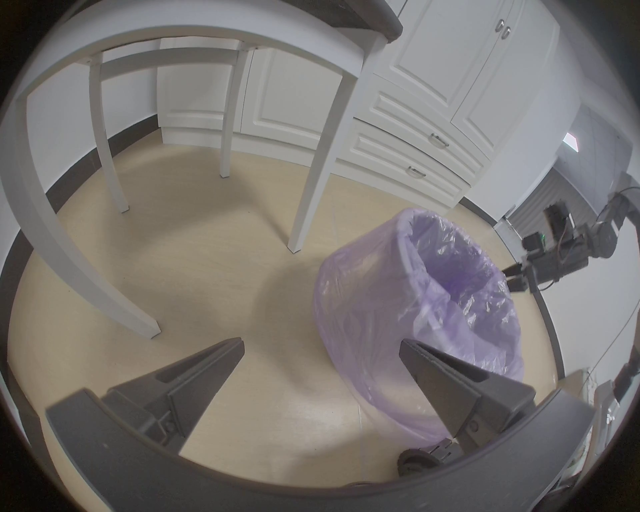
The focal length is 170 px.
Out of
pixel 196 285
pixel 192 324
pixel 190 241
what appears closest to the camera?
pixel 192 324

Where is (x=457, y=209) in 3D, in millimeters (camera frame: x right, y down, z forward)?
(1204, -415, 1237)

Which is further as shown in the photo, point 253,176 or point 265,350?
point 253,176

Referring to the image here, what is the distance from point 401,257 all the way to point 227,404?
0.307 m

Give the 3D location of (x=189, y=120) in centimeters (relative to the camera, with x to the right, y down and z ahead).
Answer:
(-52.9, -55.3, 47.2)

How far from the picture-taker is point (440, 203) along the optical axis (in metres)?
0.866

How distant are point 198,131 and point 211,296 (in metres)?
0.713

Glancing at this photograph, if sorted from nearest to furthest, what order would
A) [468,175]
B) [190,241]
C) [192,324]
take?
[192,324]
[190,241]
[468,175]

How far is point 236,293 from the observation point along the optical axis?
30.3cm

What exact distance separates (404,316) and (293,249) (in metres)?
0.313

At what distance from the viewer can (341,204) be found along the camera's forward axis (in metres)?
0.611

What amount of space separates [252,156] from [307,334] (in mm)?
704

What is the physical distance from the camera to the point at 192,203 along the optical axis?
1.291 feet

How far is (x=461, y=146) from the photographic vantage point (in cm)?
57.9

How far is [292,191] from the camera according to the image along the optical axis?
0.563 meters

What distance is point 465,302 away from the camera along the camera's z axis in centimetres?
21.3

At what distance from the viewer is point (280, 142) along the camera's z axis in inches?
24.47

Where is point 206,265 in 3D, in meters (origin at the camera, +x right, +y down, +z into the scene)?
(-0.232, 0.017, 0.313)

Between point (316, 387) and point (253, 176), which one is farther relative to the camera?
point (253, 176)

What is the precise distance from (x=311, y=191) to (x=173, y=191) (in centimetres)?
44.1

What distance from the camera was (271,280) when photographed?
1.128ft
